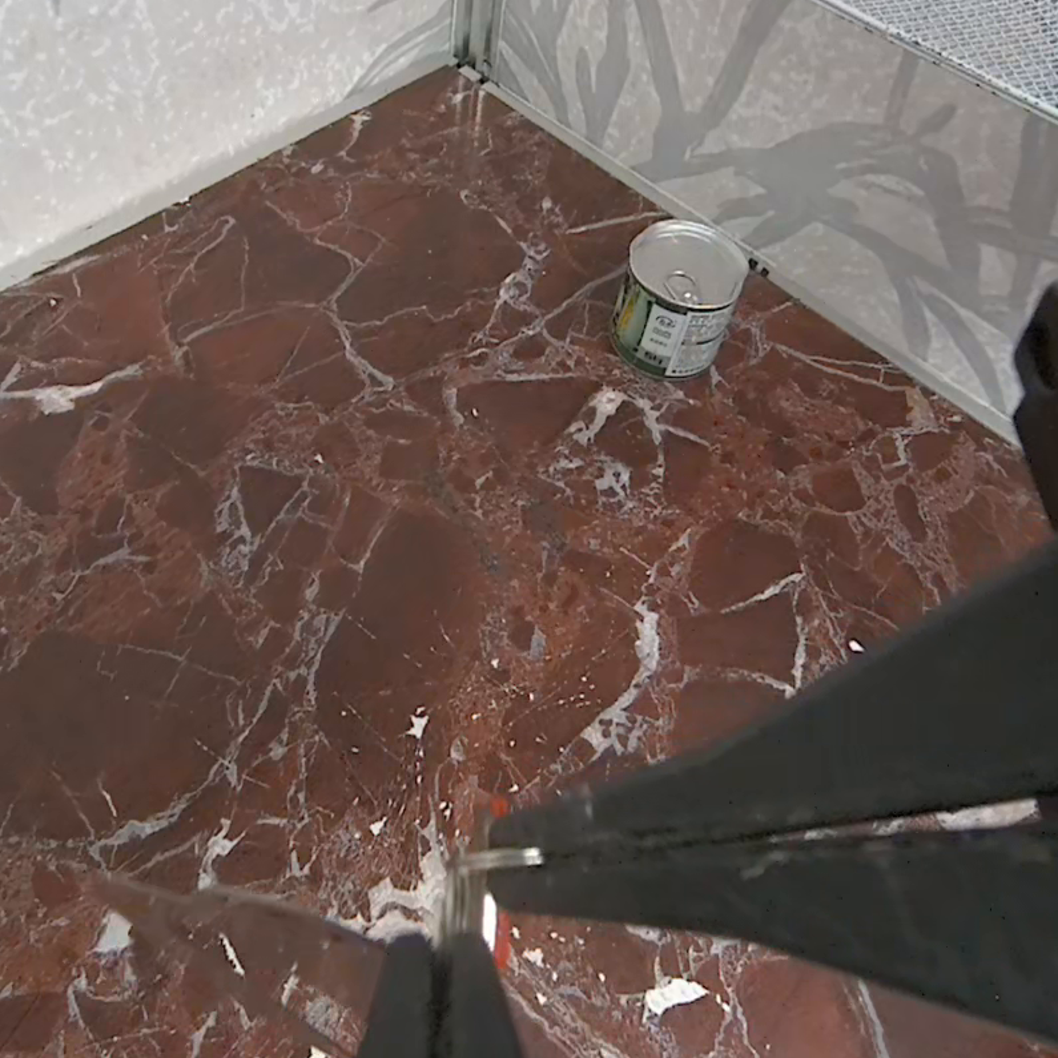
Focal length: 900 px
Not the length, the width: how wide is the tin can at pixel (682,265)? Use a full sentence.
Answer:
The tin can at pixel (682,265) is approximately 2.6 in in width.
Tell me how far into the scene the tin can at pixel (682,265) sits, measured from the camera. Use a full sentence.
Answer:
From the lens, the tin can at pixel (682,265) is about 22.3 in away.
